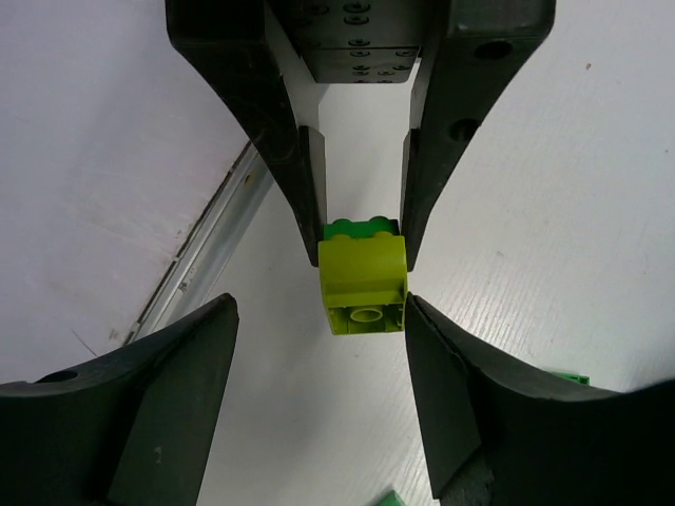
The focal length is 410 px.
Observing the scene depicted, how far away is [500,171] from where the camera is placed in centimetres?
35.7

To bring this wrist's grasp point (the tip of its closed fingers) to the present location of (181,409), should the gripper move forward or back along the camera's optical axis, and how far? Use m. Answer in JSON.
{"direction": "back", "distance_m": 0.049}

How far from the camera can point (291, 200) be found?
152 millimetres

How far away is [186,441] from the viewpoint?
0.103m

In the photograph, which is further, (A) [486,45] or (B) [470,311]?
(B) [470,311]

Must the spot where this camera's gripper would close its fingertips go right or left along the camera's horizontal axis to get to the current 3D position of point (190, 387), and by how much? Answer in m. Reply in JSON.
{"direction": "left", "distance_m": 0.031}

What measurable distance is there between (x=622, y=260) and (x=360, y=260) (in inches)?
11.35

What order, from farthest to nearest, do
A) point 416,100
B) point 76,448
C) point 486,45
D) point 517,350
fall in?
point 517,350
point 416,100
point 486,45
point 76,448

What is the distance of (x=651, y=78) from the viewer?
0.367 m

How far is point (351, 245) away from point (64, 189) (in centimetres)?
34.6

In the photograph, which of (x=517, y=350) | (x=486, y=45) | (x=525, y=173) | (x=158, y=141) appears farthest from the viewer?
(x=158, y=141)

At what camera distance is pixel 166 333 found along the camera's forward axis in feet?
0.346

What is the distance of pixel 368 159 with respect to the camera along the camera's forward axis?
1.206ft

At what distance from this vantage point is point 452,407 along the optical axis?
0.304 ft

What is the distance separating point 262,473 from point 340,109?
0.316 metres

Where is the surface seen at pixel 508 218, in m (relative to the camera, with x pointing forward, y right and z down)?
(0.347, 0.144, -0.034)

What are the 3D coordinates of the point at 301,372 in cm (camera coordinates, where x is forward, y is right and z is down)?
(33.0, -2.9, 9.1)

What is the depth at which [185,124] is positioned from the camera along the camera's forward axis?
0.383 meters

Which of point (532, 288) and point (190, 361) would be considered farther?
point (532, 288)

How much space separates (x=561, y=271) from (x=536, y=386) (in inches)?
11.82

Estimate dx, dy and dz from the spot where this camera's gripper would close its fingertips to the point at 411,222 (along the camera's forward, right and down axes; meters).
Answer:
(0.007, 0.034, -0.030)

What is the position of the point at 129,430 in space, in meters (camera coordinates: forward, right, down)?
(0.075, -0.038, 0.031)

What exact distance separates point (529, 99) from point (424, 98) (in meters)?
0.318

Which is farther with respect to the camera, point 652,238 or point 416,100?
point 652,238

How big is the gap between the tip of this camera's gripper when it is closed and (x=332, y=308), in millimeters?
14

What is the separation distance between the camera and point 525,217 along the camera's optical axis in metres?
0.346

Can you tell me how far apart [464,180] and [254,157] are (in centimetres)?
18.8
